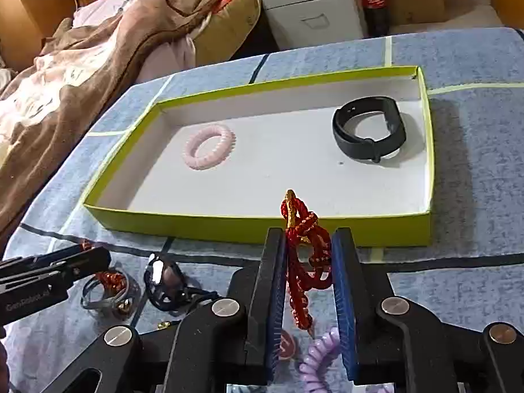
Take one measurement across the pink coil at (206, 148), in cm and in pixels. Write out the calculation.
True size: about 5.1 cm
Edge pixels: (187, 165), (229, 129)
Size in pixels = sqrt((229 - 187)^2 + (165 - 129)^2) = 55 px
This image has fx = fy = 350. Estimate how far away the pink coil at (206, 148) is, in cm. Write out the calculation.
Depth = focal length * true size / size in pixels = 350 * 5.1 / 55 = 32.5 cm
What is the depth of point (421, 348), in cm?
6.3
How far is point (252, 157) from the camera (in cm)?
29.6
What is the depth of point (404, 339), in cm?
6.8
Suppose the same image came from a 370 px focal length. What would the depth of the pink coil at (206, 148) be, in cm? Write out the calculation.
Depth = focal length * true size / size in pixels = 370 * 5.1 / 55 = 34.3 cm
